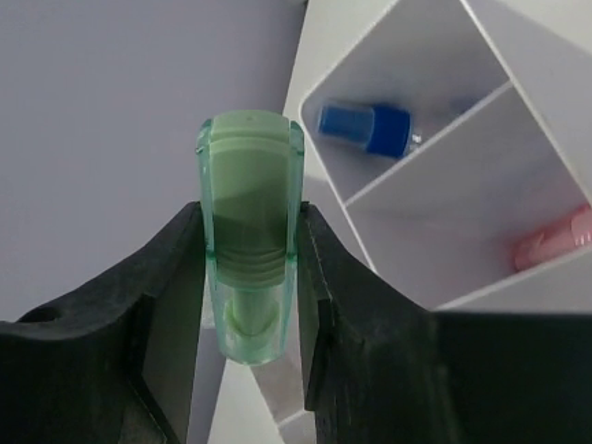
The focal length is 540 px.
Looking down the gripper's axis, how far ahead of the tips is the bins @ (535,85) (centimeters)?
4.5 centimeters
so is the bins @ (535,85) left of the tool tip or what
No
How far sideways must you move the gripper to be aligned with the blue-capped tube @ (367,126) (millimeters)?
47 millimeters to the right
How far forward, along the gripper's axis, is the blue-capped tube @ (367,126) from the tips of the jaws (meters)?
0.079 meters
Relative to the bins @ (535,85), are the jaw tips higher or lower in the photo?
Lower
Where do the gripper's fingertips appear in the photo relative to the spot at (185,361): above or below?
Above
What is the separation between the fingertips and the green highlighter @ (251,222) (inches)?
0.6 inches
